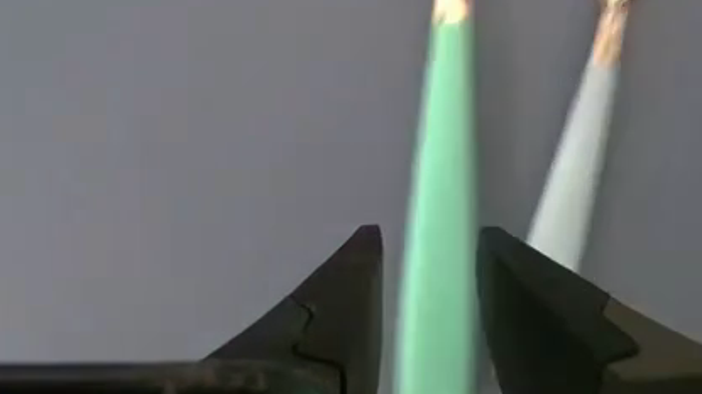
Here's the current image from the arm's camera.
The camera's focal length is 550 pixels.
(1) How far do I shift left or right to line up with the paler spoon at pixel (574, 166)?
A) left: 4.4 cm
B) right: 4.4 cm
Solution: B
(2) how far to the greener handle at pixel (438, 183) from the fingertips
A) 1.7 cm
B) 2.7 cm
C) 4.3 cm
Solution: C
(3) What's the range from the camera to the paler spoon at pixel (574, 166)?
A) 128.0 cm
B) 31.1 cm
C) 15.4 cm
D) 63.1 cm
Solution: C
